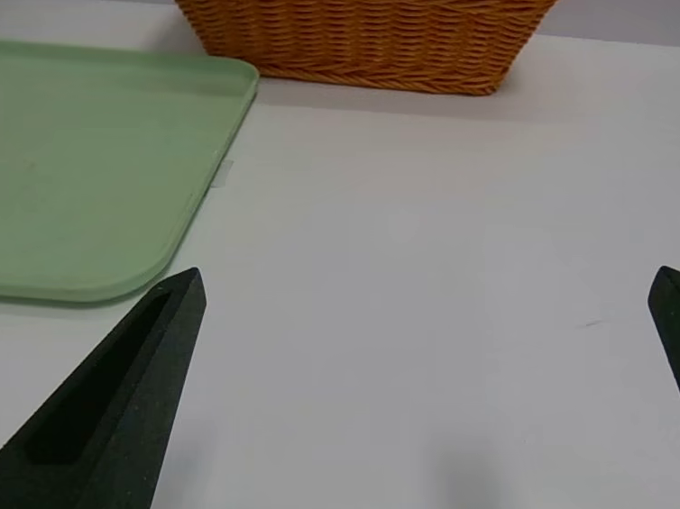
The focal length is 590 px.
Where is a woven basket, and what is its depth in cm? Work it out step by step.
Location: (399, 36)
Edge pixels: (200, 39), (527, 39)
Size in the image = 527 - 200 = 327 px
Actual size ≈ 23.4 cm
Depth = focal length × actual size / size in the image = 590 × 23.4 / 327 = 42.2 cm
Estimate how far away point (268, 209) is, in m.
0.317
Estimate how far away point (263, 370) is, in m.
0.231
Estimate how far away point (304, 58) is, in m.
0.432
